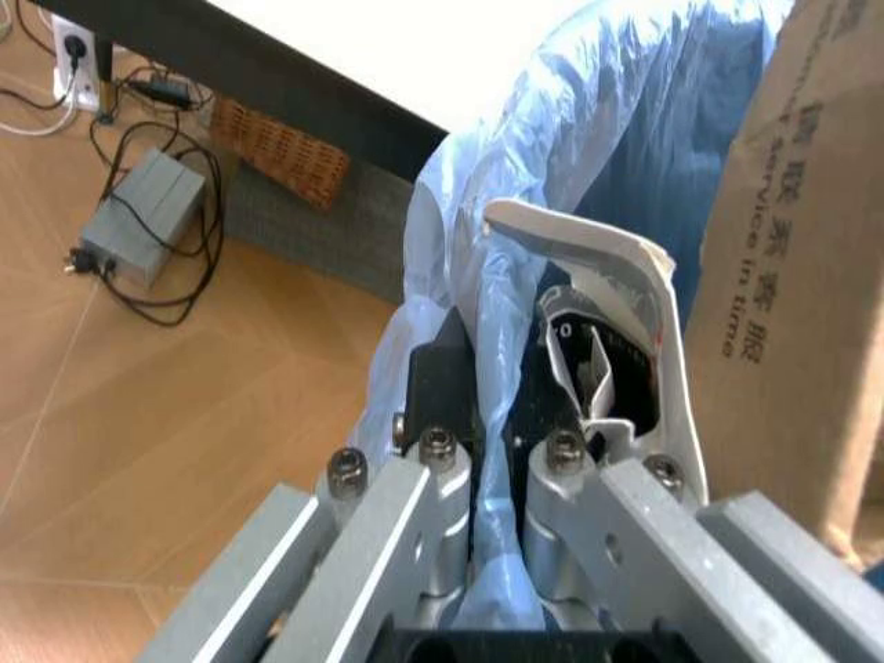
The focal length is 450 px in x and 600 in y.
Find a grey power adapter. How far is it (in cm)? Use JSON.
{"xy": [160, 187], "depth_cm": 98.2}
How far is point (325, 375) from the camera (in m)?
1.026
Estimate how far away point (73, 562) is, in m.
0.682
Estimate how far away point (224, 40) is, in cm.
21.2
